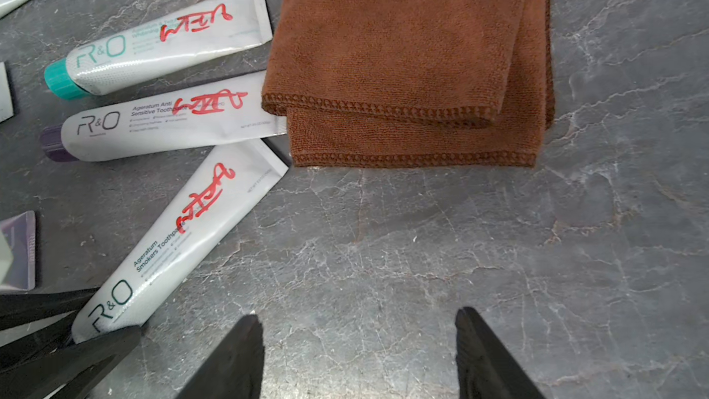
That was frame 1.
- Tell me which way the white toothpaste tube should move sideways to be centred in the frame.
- right
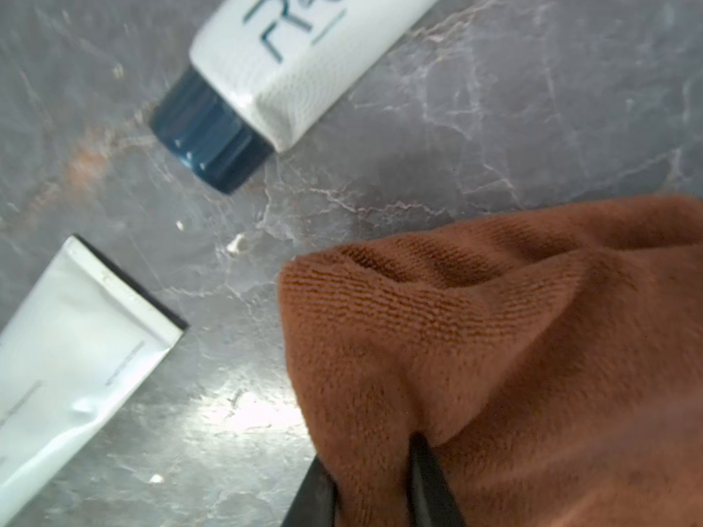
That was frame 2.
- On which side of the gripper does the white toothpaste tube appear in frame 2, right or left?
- left
